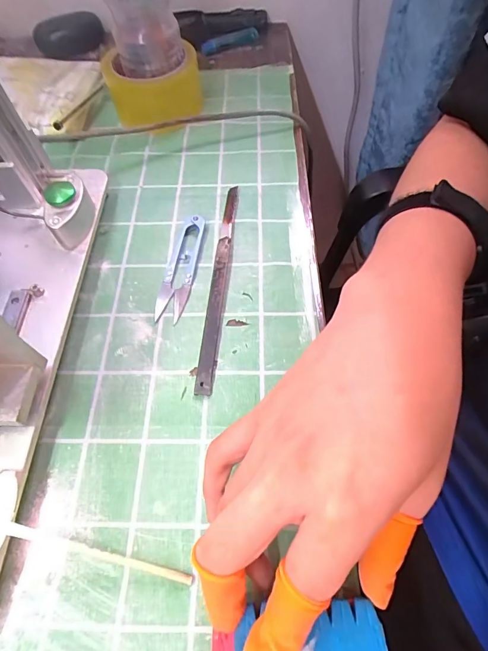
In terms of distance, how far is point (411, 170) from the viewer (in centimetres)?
28.5

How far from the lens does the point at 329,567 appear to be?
0.14 metres

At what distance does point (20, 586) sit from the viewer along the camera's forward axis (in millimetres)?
209

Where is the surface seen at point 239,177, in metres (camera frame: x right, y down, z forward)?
(-0.004, -0.143, 0.361)

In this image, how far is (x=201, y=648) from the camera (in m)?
0.19

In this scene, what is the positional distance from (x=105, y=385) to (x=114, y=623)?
137 millimetres

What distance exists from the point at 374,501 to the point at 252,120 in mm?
382

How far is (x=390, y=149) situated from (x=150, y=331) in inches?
18.70

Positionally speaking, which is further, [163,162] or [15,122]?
[163,162]

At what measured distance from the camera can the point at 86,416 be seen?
256 mm

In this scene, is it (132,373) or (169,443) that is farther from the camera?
(132,373)

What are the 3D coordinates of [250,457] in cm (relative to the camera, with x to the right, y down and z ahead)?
(0.3, 6.2, 17.5)

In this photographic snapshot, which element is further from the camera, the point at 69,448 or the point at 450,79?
the point at 450,79

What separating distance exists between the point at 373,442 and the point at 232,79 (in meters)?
0.45

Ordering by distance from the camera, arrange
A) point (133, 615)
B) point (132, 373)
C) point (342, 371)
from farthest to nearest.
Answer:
point (132, 373) > point (133, 615) > point (342, 371)

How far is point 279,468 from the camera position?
0.15m

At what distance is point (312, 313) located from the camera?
0.28 m

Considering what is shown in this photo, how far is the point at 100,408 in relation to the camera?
25.8 centimetres

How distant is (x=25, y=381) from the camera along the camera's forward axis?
223 millimetres

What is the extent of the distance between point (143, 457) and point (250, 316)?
0.405ft

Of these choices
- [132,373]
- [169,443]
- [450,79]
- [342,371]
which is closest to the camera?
[342,371]

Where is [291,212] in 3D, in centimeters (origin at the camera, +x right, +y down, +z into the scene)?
(4.3, -10.1, 33.6)

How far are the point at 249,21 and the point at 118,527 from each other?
22.92 inches
